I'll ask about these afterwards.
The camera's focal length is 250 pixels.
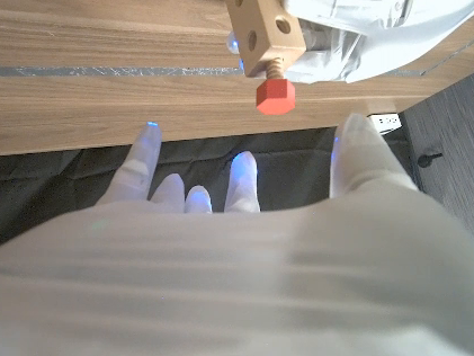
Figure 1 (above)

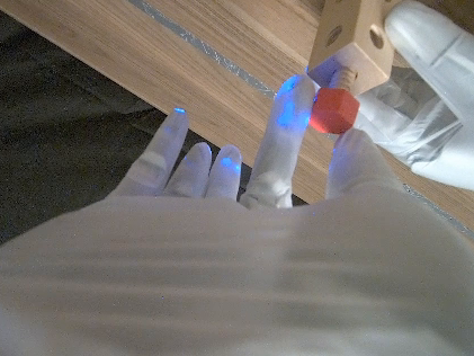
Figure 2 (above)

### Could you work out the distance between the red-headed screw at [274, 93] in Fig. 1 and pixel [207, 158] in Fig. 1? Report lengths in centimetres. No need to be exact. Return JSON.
{"value_cm": 51}

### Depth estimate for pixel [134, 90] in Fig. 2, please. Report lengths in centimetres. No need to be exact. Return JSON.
{"value_cm": 55}

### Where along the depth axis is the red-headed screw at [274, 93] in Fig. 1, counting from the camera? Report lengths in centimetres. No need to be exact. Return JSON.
{"value_cm": 16}

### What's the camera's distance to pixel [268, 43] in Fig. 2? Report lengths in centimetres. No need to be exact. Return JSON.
{"value_cm": 31}

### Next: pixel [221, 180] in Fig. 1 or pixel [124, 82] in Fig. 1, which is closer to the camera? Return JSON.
{"value": "pixel [124, 82] in Fig. 1"}

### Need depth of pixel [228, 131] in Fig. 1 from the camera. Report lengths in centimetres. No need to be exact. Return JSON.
{"value_cm": 67}

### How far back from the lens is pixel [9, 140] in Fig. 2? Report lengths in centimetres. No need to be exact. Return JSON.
{"value_cm": 47}

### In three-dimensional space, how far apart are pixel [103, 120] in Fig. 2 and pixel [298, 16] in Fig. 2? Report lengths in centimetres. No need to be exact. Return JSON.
{"value_cm": 45}

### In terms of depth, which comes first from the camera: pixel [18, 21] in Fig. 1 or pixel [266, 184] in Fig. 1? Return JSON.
{"value": "pixel [18, 21] in Fig. 1"}

